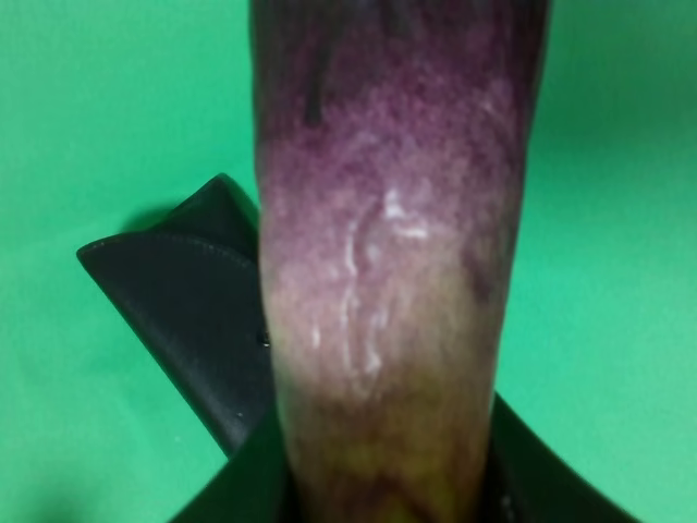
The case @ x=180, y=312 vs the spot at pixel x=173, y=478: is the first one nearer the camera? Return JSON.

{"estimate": true}

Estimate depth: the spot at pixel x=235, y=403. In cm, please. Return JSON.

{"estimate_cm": 16.7}

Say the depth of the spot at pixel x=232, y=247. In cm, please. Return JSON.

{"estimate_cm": 16.7}

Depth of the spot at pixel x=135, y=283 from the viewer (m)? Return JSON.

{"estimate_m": 0.168}

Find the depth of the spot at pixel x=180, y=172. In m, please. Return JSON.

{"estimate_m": 0.179}

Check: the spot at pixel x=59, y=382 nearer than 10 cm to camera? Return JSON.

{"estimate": false}

